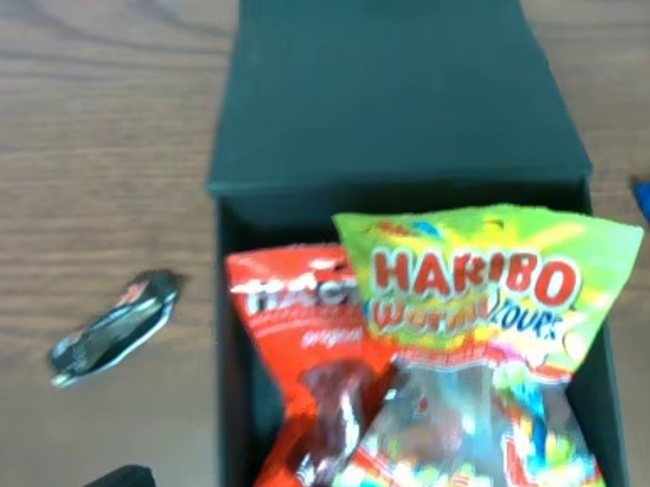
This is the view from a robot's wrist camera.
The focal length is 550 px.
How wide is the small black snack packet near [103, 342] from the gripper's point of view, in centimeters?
2.7cm.
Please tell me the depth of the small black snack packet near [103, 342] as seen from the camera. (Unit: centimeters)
31.9cm.
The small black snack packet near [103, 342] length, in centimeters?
9.4cm.
